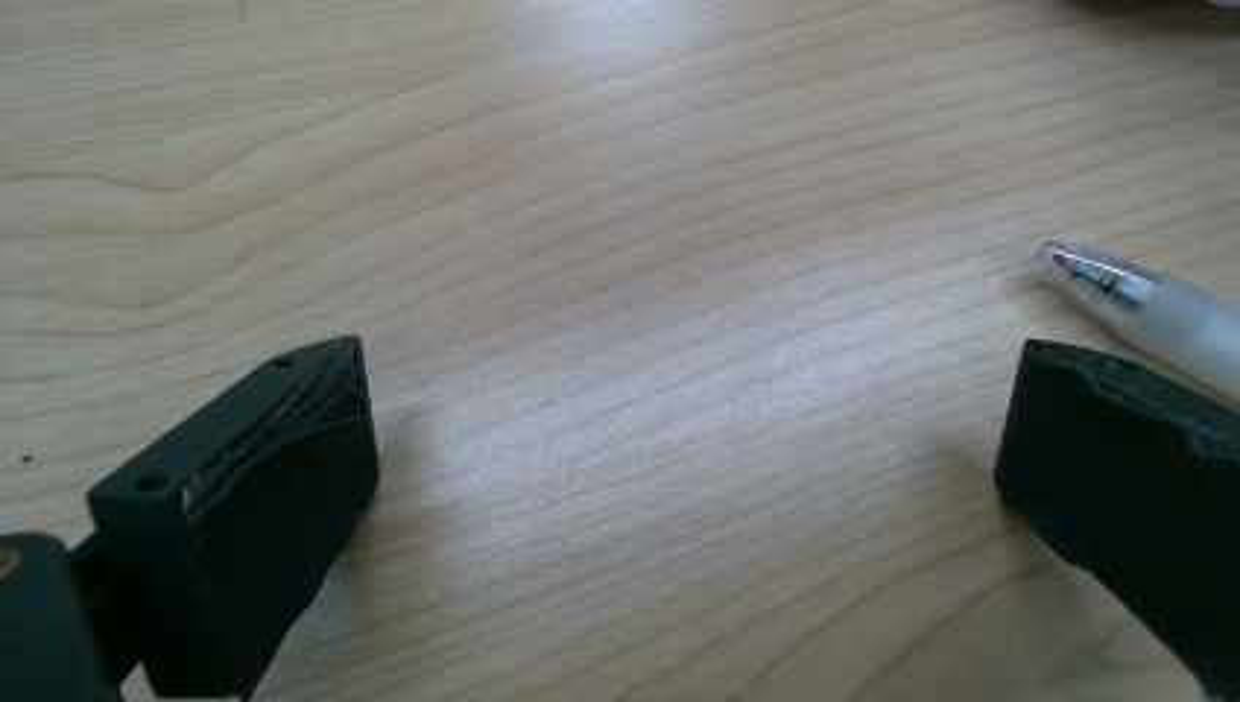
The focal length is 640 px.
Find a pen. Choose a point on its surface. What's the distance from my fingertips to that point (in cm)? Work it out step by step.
Where the fingertips would meet: at (676, 362), depth: about 11.2 cm
Pen: at (1174, 320), depth: about 9.5 cm
Ahead = object depth - fingertip depth = 9.5 - 11.2 = -1.7 cm
Right of the fingertips: about 7.3 cm
Down from the fingertips: about -0.7 cm
Total distance = sqrt(ahead^2 + right^2 + down^2) = sqrt((-1.7)^2 + 7.3^2 + (-0.7)^2) = 7.5 cm
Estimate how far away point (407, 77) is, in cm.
12.9
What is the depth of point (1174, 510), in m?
0.06
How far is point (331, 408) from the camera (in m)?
0.07
